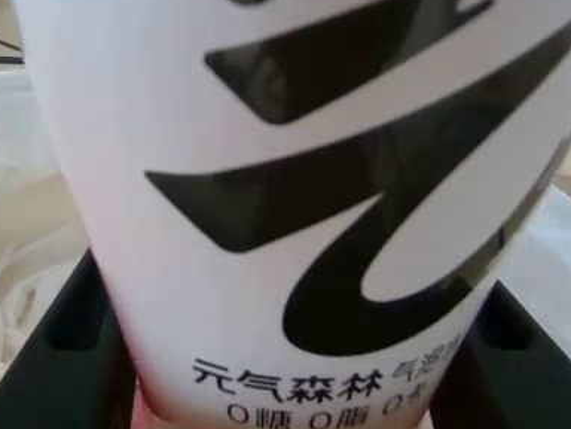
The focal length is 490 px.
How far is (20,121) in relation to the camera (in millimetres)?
197

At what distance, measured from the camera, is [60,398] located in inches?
2.77

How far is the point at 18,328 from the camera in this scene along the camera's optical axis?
7.16 inches

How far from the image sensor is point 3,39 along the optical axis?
1.497ft

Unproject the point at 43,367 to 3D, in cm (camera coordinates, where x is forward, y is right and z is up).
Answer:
(7.5, -3.8, -2.4)

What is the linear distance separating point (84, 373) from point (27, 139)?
159 mm

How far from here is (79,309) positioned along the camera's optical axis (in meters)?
0.09

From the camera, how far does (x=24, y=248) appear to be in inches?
8.12

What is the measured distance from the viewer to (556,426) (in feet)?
0.24

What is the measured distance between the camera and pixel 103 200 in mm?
55

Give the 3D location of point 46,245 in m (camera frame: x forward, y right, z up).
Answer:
(0.209, -0.105, -0.014)

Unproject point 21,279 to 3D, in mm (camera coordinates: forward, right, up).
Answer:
(199, -111, -27)

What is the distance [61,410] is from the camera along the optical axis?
69mm
